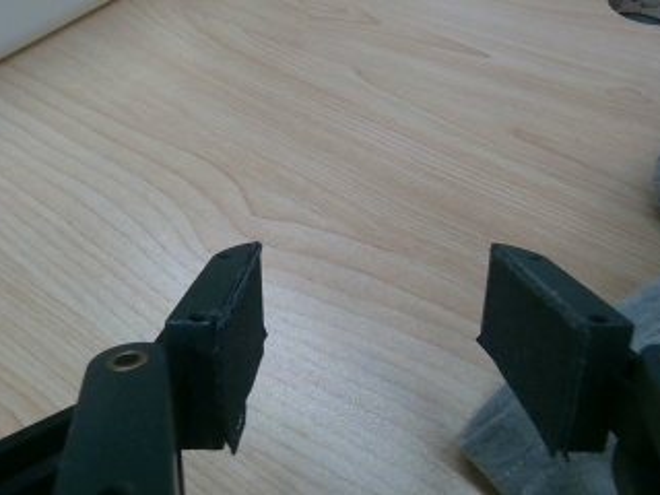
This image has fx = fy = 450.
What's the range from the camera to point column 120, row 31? I'd say 28.6 cm.
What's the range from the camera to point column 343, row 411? I'd say 14.0 cm.
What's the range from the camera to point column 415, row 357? I'd say 15.0 cm.
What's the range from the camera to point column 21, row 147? I'd say 22.5 cm.
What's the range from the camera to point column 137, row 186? I'd say 20.4 cm.
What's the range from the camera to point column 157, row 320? I'd say 16.2 cm.
